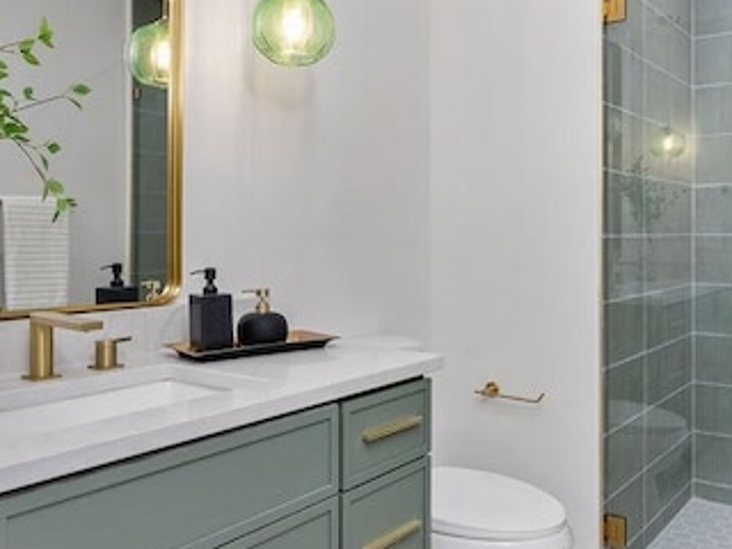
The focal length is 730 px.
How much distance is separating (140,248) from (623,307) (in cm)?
162

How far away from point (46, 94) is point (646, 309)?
2.10 meters

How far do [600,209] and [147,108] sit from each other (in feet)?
4.70

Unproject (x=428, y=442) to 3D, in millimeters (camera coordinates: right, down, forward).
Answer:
(152, 395, 1731)

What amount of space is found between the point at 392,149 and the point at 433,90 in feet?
1.15

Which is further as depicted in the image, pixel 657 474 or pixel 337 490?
pixel 657 474

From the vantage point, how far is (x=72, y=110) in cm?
170

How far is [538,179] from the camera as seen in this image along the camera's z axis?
2.50 metres

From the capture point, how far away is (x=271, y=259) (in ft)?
7.01

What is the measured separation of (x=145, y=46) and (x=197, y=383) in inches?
32.9

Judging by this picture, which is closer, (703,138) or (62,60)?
(62,60)

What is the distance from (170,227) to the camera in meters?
1.87

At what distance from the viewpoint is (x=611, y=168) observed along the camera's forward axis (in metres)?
2.43

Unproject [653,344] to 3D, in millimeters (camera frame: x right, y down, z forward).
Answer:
(1104, 266, 2746)

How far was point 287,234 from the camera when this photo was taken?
2.18 meters

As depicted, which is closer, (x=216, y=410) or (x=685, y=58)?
(x=216, y=410)

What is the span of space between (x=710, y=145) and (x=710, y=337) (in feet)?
2.62

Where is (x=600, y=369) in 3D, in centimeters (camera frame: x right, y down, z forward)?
(78, 31, 239)

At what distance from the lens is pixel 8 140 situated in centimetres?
159

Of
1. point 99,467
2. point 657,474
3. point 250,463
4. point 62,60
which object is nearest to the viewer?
point 99,467

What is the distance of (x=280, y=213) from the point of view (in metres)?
2.16

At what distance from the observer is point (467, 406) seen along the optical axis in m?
2.70

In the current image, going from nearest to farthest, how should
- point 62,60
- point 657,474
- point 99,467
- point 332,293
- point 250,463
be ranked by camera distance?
point 99,467, point 250,463, point 62,60, point 332,293, point 657,474
